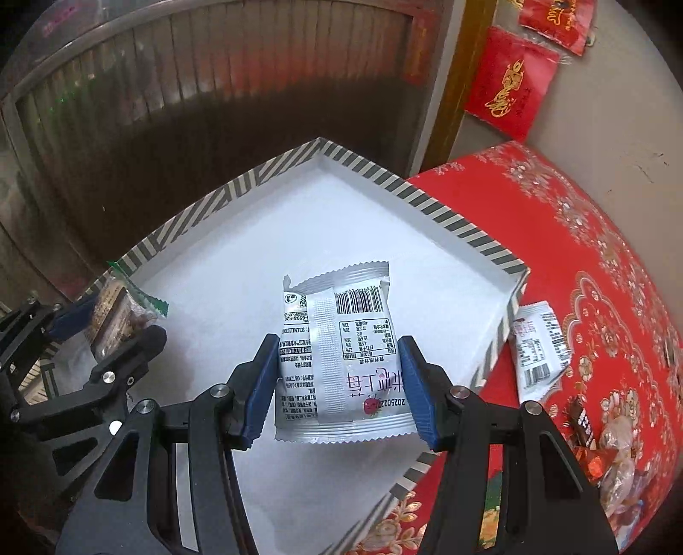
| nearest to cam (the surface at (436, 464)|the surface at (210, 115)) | the surface at (436, 464) |
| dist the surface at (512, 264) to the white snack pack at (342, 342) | 15.0 centimetres |
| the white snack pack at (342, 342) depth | 10.8 centimetres |
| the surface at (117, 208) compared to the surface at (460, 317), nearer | the surface at (460, 317) |
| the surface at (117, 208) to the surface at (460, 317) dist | 40.6 centimetres |
